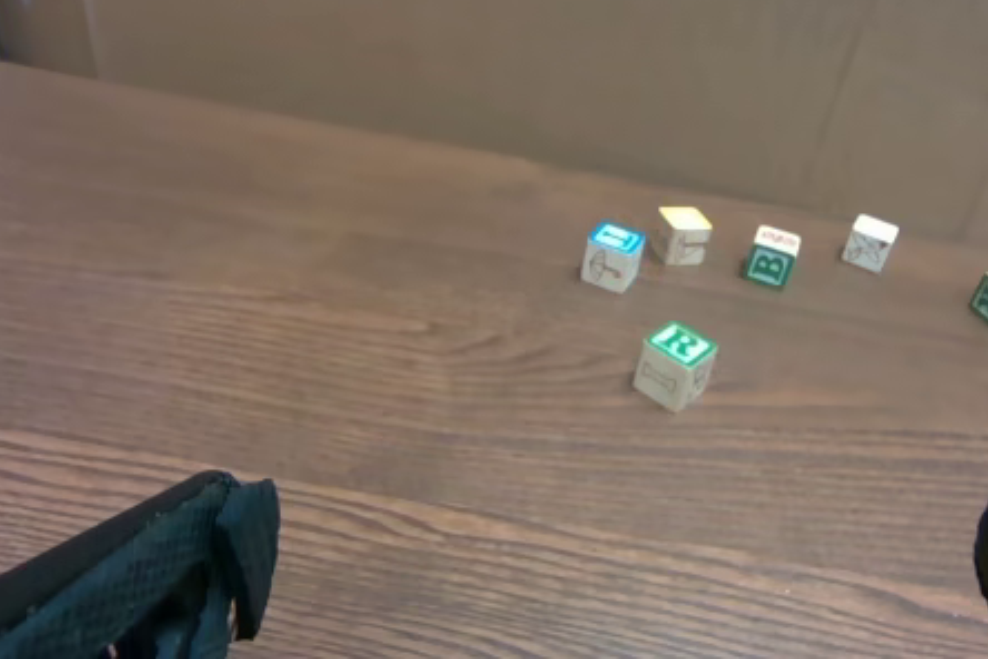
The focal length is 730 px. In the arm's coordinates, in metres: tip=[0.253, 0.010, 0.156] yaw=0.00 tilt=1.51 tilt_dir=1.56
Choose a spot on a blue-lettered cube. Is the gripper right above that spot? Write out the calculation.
Blue-lettered cube: at (613, 243)
Spot straight below the gripper: below the picture
Gap right in the picture ≈ 0.035 m
Gap up in the picture ≈ 0.330 m
Picture right, in the arm's axes = (cos(yaw), sin(yaw)) = (cos(0.00), sin(0.00)) = (1.000, 0.000)
Picture up, in the arm's axes = (-sin(yaw), cos(yaw)) = (0.000, 1.000)
Move = gap right × picture right + gap up × picture up = 0.035 × (1.000, 0.000) + 0.330 × (0.000, 1.000) = (0.035, 0.330) m
Goal = tip + move = (0.253, 0.010) + (0.035, 0.330) = (0.288, 0.340) m
Length of the move = √(0.035² + 0.330²) = 0.332 m
Lined up (within 0.02 m)? 0.332 ≥ 0.02, so no
